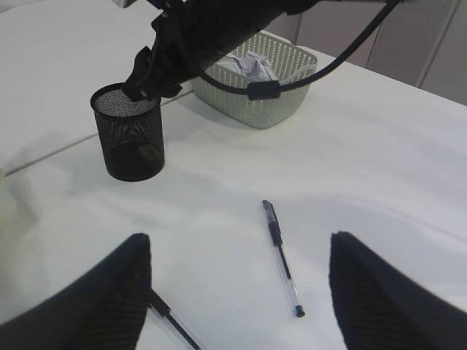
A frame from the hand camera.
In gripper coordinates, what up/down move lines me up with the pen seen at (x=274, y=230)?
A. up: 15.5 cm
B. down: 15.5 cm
B. down: 15.5 cm

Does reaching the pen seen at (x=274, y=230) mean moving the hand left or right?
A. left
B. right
B. right

